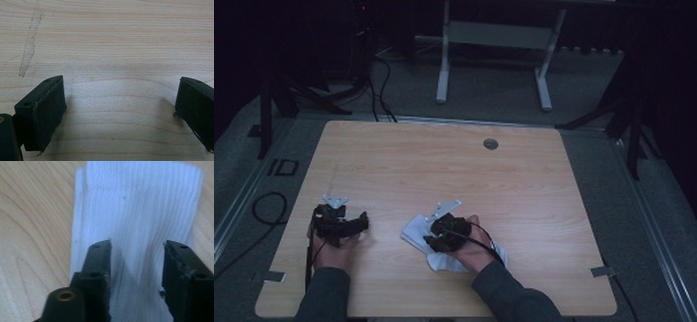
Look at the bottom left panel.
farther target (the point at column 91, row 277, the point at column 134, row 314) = the point at column 134, row 314
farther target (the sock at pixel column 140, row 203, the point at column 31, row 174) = the point at column 31, row 174
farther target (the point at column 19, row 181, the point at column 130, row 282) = the point at column 19, row 181
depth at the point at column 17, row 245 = 14 cm
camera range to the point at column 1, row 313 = 12 cm
